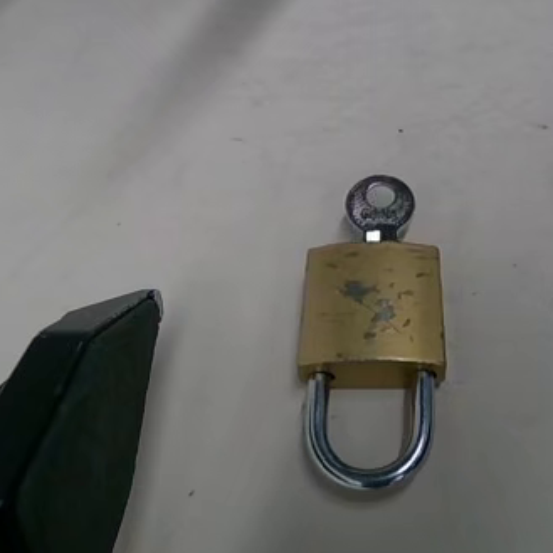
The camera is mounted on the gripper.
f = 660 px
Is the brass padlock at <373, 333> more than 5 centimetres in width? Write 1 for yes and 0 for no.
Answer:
0
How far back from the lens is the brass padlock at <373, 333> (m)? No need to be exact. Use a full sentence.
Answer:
The z-distance from the camera to the brass padlock at <373, 333> is 0.10 metres.
